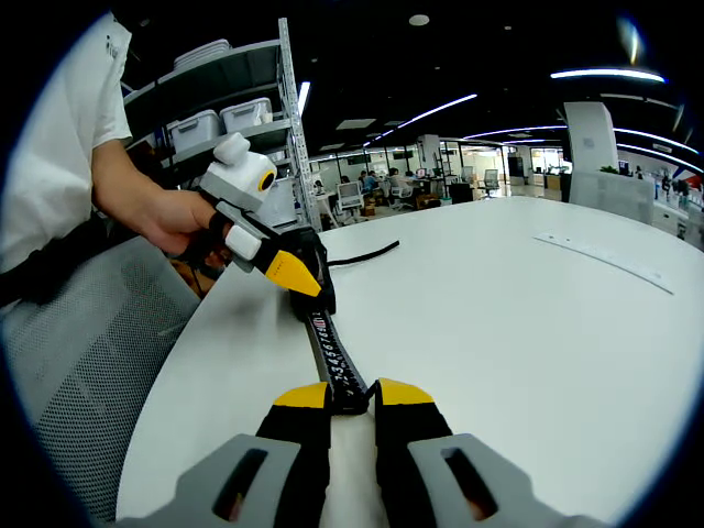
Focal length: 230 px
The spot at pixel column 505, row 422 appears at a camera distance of 8.5 centimeters.
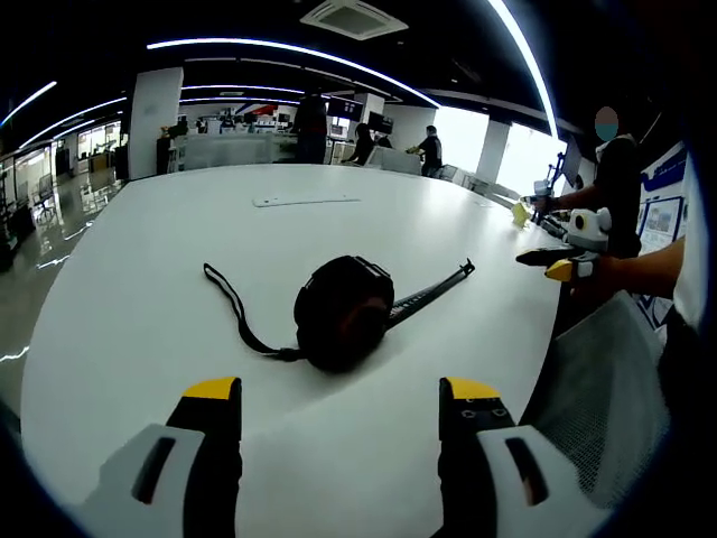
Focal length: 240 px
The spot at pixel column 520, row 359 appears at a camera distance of 22.8 centimeters.
